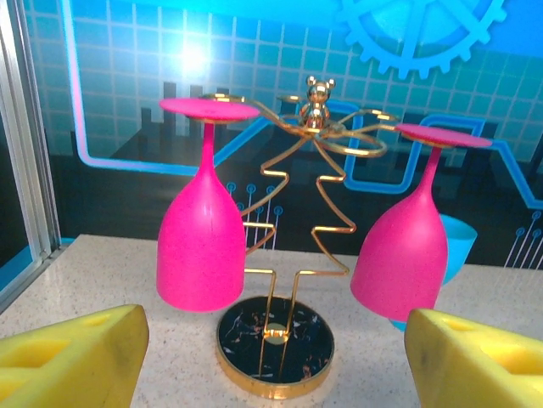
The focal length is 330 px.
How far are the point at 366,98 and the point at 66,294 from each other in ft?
1.851

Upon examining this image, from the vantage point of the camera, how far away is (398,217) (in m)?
0.297

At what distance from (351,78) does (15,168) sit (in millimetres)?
567

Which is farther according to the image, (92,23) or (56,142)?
(56,142)

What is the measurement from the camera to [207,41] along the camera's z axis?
51.6 cm

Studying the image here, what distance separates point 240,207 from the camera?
0.631 meters

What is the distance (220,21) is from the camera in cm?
50.5

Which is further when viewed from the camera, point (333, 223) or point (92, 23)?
point (333, 223)

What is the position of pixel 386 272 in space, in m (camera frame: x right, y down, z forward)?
(0.104, 0.062, 0.297)

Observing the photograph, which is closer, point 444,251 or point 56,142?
point 444,251

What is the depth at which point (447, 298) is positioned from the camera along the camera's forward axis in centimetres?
57.8

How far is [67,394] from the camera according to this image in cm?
6.1

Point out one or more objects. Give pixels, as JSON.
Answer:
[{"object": "gold wire rack", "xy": [254, 340]}]

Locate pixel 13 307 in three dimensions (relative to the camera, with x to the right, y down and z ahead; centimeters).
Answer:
(-35.6, 14.3, 45.1)

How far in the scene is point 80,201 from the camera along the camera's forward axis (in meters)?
0.617

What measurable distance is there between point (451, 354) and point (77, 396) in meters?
0.077

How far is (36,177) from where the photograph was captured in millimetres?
555

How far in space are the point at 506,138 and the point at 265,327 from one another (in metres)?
0.541
